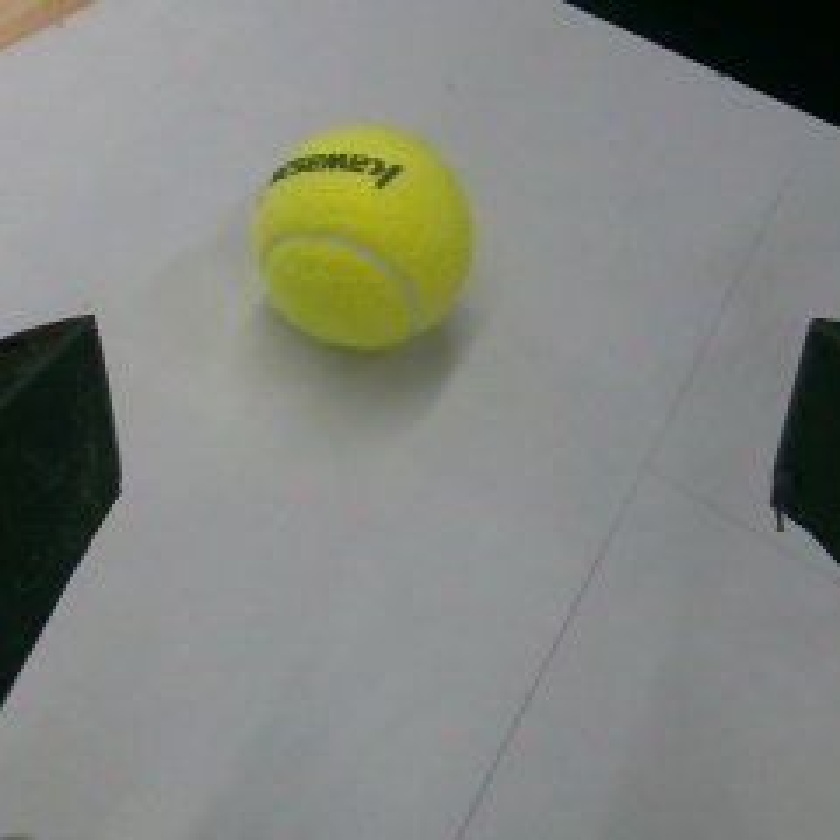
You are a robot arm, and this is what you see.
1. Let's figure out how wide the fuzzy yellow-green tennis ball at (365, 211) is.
Around 6.2cm, I'd say.
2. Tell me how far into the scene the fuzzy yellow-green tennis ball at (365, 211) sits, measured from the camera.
That's 20.1cm.
